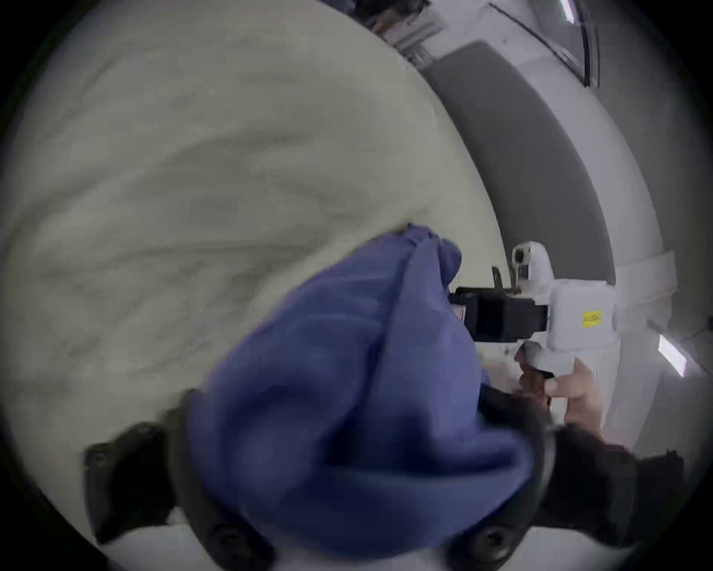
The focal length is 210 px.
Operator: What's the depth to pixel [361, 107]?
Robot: About 20.6 cm
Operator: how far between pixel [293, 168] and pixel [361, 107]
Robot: About 16.3 cm
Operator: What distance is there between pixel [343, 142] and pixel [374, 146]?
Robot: About 5.1 cm
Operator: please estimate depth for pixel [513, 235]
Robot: About 70.8 cm
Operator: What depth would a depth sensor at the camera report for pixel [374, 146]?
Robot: About 20.9 cm
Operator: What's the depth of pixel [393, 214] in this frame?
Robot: About 21.2 cm
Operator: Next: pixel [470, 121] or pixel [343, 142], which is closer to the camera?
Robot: Pixel [343, 142]
